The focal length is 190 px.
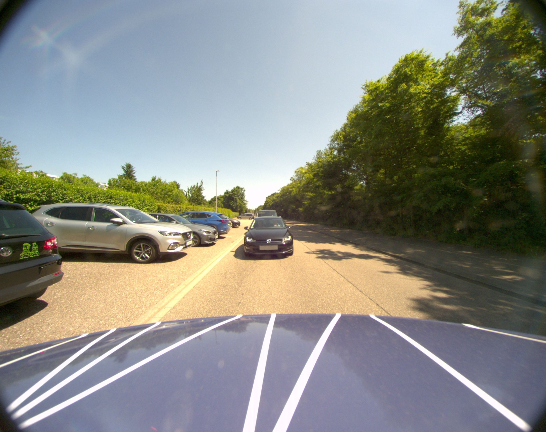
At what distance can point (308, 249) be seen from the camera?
888cm

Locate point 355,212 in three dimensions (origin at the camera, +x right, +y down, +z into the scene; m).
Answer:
(9.58, -0.60, 22.49)

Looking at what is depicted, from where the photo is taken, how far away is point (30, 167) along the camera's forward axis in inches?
382

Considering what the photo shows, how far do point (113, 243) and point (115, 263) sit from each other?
3.36 ft

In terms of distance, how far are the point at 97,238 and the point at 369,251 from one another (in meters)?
10.3

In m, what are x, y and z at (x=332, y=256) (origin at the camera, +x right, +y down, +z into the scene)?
(2.25, 1.49, 7.43)

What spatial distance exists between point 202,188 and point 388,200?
2743 cm

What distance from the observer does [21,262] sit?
2489 millimetres

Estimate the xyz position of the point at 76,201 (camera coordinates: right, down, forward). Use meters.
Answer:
(-8.61, -0.74, 8.34)

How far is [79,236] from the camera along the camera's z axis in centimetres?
526

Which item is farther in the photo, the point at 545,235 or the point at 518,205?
the point at 518,205

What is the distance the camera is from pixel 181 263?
6.23 meters

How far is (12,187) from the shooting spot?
6184 mm

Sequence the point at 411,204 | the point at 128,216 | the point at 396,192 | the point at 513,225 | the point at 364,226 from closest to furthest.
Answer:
the point at 128,216 → the point at 513,225 → the point at 411,204 → the point at 396,192 → the point at 364,226

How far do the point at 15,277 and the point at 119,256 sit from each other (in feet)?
10.6

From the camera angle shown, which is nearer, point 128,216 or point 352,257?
point 128,216

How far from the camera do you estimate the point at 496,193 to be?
26.4ft

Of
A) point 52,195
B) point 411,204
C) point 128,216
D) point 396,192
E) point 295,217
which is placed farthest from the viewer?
point 295,217

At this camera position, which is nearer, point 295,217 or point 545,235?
point 545,235

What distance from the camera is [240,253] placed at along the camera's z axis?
822 cm

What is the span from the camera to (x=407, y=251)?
8637mm

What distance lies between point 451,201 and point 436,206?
0.60m

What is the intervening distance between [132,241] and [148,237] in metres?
0.42
